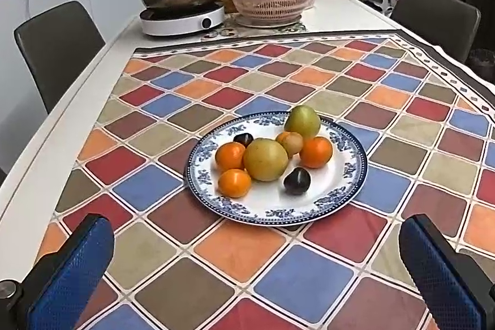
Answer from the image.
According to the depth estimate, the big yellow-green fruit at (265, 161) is thirty-eight centimetres from the camera.
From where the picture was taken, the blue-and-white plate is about thirty-nine centimetres away.
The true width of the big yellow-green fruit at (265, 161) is five centimetres.
